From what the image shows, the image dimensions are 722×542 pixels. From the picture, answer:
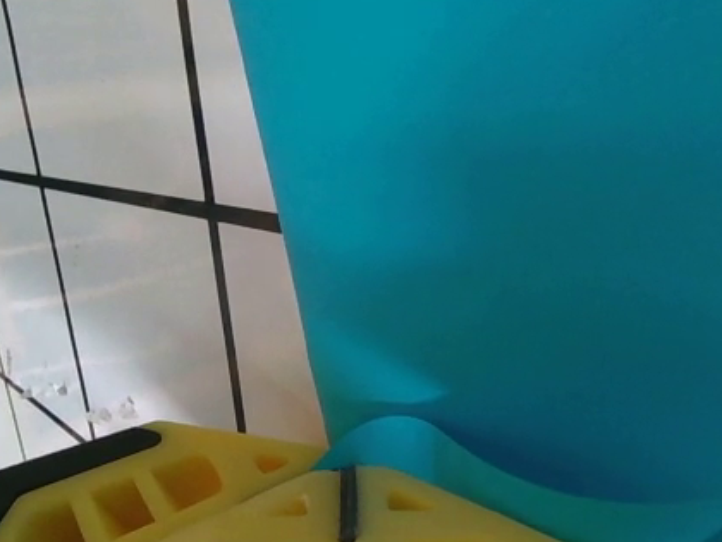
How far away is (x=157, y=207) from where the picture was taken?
0.536 feet

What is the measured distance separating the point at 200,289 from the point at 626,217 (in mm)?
105

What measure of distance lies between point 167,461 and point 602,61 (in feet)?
0.310

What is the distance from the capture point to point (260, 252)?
138 millimetres

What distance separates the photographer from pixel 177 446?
124 mm

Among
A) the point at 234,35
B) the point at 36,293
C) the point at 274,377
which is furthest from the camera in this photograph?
the point at 36,293

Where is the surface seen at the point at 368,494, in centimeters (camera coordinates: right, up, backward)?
(0.1, -2.7, -8.1)

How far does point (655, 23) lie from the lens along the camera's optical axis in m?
0.072

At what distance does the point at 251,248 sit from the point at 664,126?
86 millimetres

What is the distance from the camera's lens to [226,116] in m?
0.133

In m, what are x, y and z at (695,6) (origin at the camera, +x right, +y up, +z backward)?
(0.034, 0.027, -0.069)

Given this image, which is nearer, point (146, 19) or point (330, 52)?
point (330, 52)

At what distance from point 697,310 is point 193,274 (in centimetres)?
11.3

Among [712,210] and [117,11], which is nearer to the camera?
[712,210]

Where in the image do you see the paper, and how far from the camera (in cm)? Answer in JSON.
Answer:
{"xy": [559, 145], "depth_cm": 8.3}

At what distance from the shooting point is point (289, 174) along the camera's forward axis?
0.392ft

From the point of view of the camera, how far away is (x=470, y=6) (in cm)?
8.5

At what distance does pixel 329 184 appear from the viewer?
4.47 inches
